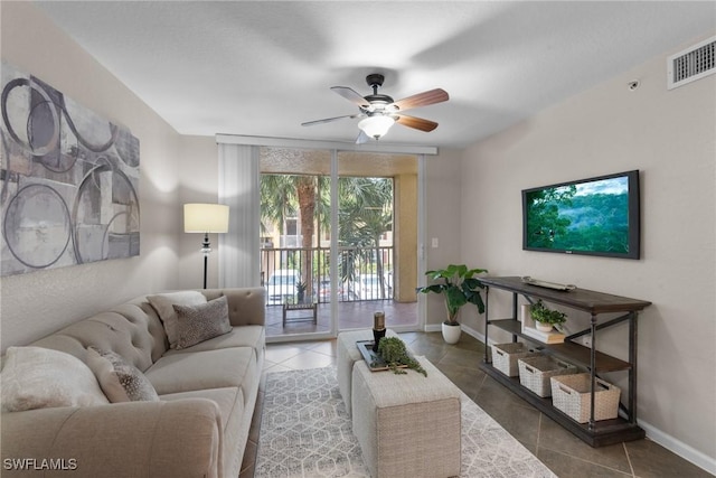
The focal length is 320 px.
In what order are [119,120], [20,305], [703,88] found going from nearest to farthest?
[20,305]
[703,88]
[119,120]

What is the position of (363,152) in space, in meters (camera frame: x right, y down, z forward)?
(0.07, -1.13, 4.19)

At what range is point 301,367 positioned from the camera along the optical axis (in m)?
3.18

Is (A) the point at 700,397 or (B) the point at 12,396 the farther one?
(A) the point at 700,397

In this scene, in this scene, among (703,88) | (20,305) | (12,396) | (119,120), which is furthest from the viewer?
(119,120)

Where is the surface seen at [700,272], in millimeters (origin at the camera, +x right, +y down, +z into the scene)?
(1981, 194, 1845)

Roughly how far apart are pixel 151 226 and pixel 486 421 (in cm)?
326

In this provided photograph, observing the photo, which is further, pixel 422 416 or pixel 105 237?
pixel 105 237

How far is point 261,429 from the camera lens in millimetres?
2166

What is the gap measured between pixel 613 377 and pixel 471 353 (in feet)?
4.57

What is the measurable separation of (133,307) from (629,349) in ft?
11.0

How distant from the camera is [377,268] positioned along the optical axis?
468cm

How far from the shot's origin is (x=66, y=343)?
4.90 feet

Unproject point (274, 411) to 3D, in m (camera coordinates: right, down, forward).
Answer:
(-0.62, 1.28, 2.38)

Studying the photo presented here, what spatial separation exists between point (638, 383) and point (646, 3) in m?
2.30

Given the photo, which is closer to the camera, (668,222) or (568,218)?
(668,222)

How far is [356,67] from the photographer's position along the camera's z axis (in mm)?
2199

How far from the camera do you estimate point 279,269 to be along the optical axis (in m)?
4.33

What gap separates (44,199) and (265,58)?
148 centimetres

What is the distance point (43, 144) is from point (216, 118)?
5.78ft

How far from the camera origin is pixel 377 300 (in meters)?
4.76

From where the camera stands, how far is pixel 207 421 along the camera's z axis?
3.28ft

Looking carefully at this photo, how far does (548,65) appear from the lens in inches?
87.1
